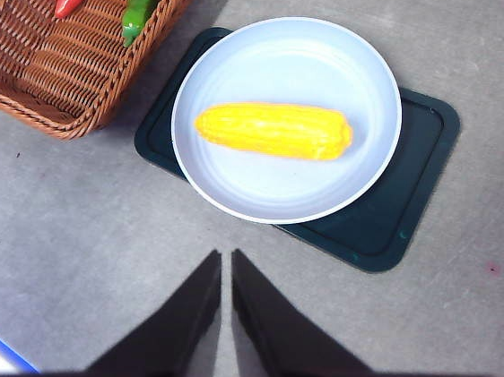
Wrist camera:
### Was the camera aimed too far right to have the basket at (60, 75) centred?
Yes

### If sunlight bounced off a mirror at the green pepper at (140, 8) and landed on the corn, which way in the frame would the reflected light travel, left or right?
Right

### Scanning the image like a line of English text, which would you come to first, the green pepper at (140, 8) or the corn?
The green pepper

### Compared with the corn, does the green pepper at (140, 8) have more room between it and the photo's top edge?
No

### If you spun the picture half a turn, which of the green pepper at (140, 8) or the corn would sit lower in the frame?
The green pepper

